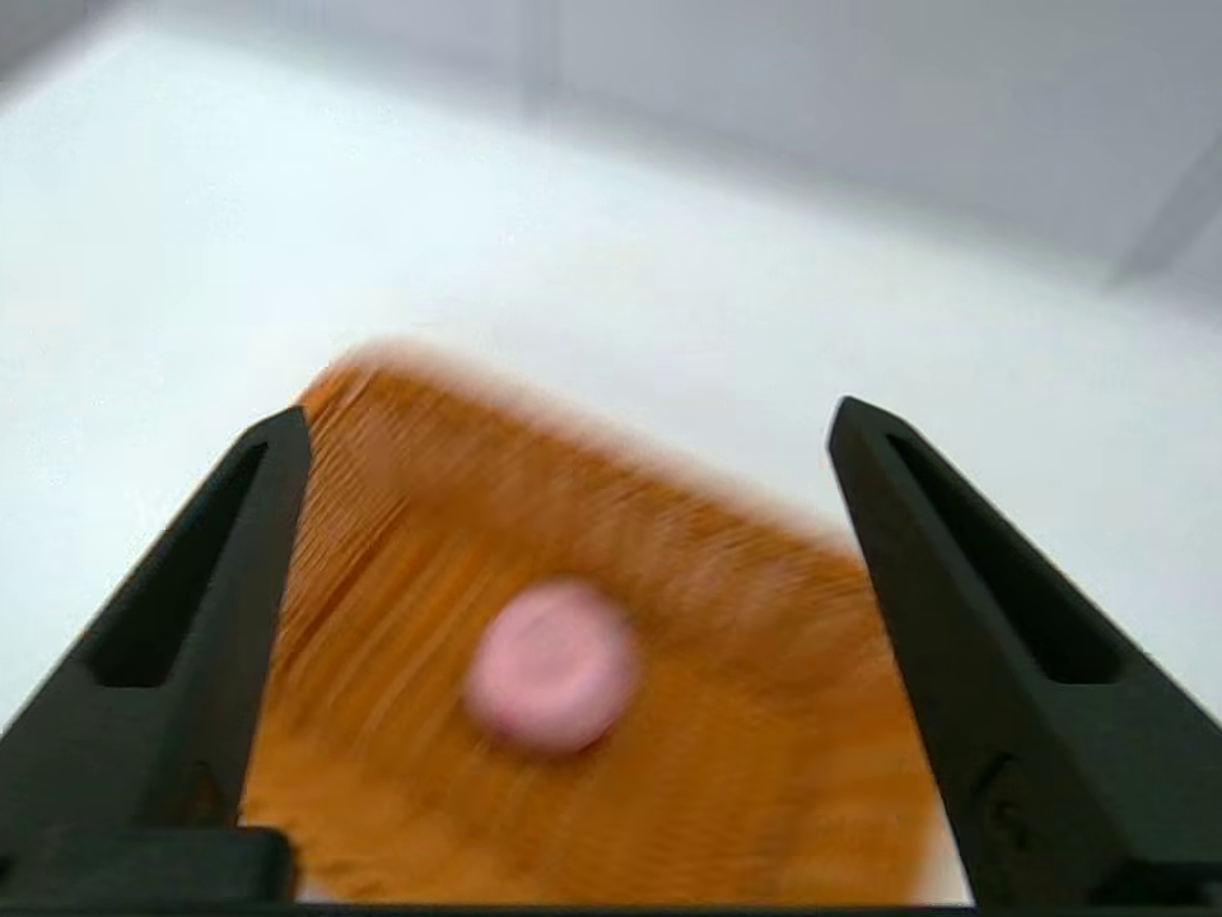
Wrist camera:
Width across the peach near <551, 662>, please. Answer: 6.3 cm.
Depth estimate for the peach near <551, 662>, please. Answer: 31.4 cm.
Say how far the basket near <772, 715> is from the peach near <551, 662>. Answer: 10.1 cm.
